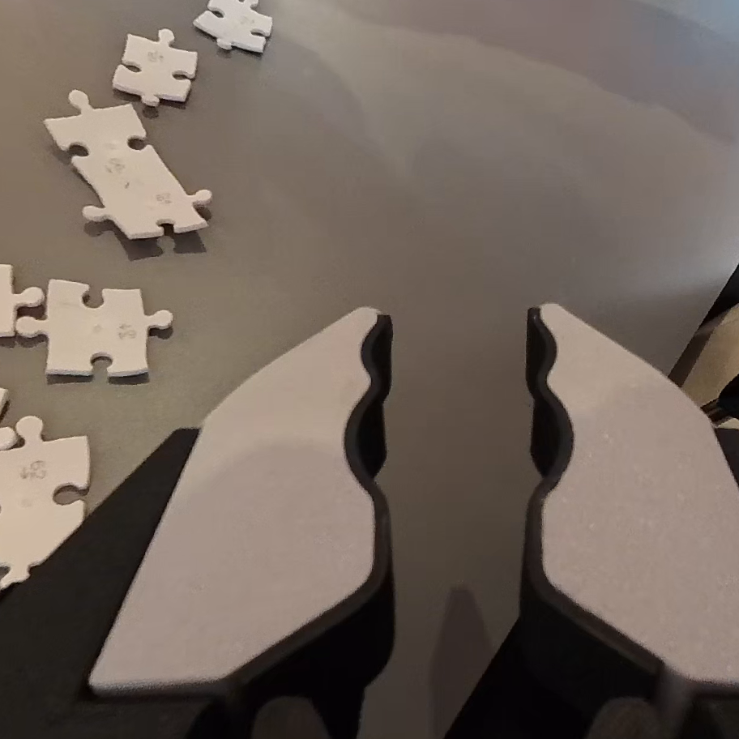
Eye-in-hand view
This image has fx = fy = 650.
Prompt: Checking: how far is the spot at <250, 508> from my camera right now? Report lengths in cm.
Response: Depth: 8.3cm.

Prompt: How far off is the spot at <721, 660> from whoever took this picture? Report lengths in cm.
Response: Approximately 5.9cm.

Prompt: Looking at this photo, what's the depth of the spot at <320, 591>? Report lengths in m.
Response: 0.072m, roughly.

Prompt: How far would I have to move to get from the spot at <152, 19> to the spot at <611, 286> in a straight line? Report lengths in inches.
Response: Straight line: 8.5in.

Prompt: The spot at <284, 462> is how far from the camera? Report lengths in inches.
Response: It's 3.6in away.

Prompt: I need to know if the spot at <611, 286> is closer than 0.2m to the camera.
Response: No.

